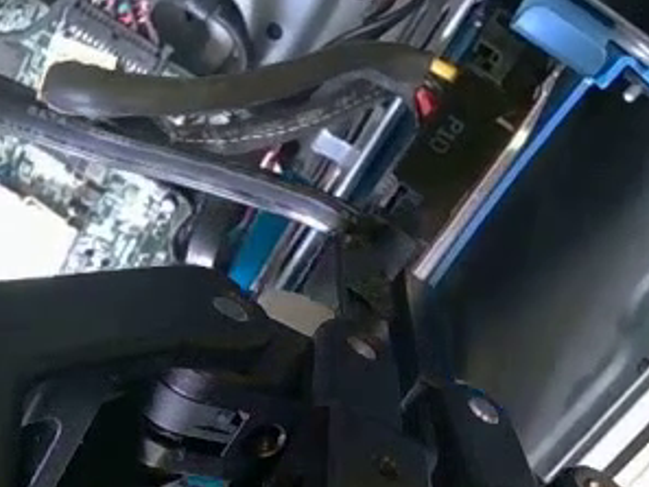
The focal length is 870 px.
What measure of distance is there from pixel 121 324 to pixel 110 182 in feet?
0.737

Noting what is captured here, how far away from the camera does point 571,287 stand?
0.223m

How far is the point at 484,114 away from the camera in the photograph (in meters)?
0.150

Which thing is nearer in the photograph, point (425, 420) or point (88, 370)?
point (88, 370)

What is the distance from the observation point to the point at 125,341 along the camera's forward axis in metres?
0.094

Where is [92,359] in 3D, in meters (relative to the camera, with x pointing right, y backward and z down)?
(-0.024, -0.090, 0.012)

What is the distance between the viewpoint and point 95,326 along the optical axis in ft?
0.309

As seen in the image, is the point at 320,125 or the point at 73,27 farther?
the point at 73,27

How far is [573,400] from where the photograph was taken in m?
0.188

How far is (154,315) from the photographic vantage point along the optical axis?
0.331 feet

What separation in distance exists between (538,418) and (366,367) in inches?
3.84

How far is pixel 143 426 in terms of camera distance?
0.343ft

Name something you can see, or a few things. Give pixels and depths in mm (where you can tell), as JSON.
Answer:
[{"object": "black cable connector", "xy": [400, 175]}, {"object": "disk", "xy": [608, 250], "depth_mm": 217}]

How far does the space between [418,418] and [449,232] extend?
58 mm

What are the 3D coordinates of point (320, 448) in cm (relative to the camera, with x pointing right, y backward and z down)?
(0.0, -9.2, 2.2)

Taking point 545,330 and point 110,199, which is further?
point 110,199

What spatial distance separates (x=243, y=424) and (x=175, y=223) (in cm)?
21.3

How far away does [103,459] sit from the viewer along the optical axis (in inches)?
4.04
